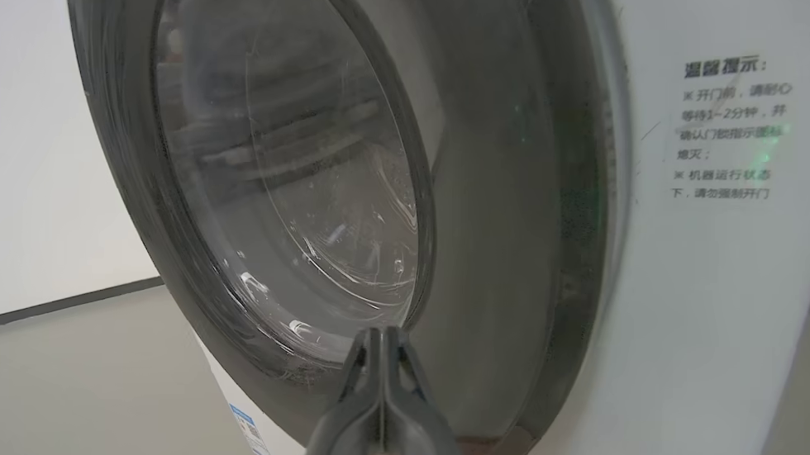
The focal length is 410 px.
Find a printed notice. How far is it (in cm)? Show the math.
Pixel: (731, 130)
Endpoints: (725, 202), (733, 56)
Size in the image = √((733 - 725)² + (202 - 56)²) = 146 px
True size ≈ 4.8 cm
Depth = focal length · true size / size in the image = 410 · 4.8 / 146 = 13.5 cm
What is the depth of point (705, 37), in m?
0.127
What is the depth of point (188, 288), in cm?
45.8
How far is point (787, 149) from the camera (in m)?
0.124
